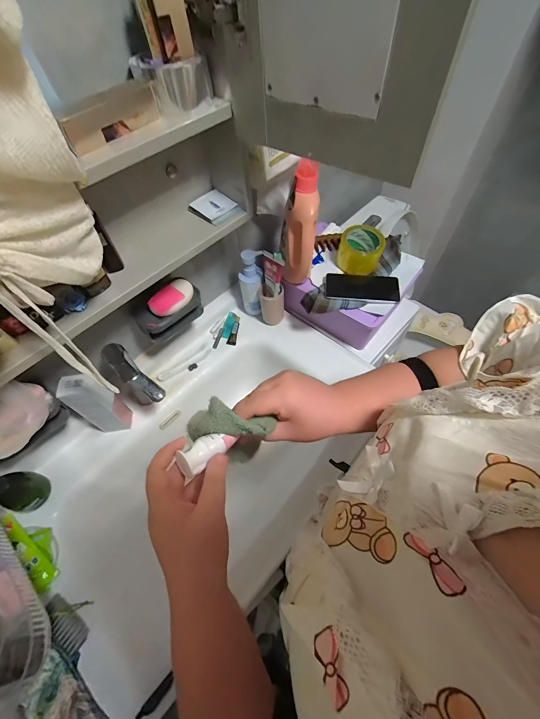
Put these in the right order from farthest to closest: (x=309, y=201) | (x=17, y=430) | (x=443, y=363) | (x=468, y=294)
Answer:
(x=468, y=294) → (x=309, y=201) → (x=17, y=430) → (x=443, y=363)

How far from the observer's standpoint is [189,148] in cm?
50.4

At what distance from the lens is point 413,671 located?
15.9 cm

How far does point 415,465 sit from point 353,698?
0.427ft

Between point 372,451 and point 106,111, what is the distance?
470 mm

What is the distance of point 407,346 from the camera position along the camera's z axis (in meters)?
1.41

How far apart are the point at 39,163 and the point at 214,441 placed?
0.28m

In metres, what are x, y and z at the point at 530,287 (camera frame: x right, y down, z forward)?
(1.268, -0.350, 1.504)

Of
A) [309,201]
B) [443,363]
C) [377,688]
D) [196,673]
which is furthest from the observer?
[309,201]

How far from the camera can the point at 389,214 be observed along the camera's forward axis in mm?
1025

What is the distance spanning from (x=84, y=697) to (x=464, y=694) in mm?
540

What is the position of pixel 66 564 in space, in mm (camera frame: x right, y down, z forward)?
(-358, 361, 543)

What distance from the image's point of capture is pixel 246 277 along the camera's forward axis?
0.74 meters

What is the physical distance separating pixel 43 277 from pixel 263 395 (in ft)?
0.86

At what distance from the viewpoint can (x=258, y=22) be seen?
1.103 feet

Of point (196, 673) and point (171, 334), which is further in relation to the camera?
point (171, 334)

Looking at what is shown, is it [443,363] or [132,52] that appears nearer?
[443,363]

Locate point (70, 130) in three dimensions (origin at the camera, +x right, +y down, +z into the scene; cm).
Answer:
(-22.2, -25.5, 34.4)

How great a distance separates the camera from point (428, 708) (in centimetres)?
14.8

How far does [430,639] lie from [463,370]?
24.9 centimetres

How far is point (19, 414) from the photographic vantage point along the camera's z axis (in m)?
0.47

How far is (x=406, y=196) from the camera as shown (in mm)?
1313

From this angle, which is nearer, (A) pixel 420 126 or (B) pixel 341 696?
(B) pixel 341 696
